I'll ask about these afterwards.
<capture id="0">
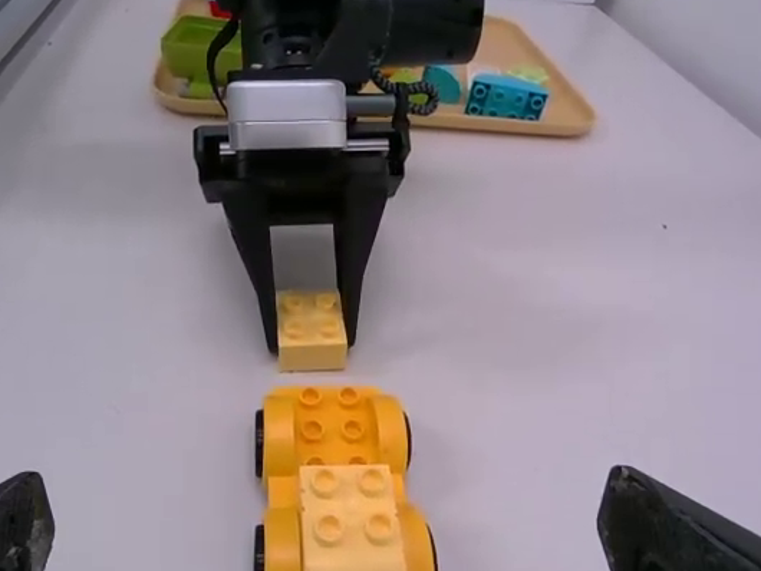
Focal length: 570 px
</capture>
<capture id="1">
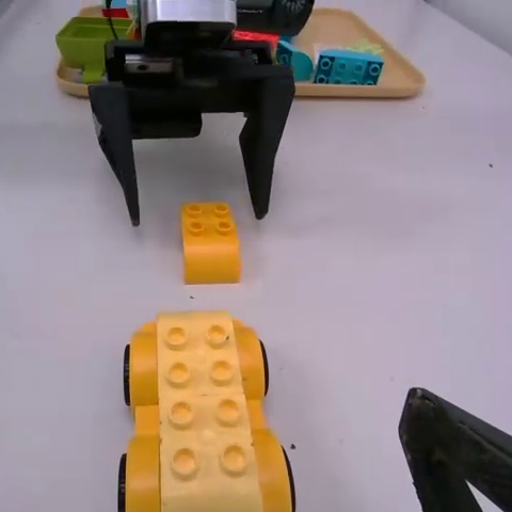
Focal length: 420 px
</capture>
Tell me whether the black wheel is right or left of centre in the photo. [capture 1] left
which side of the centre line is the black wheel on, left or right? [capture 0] left
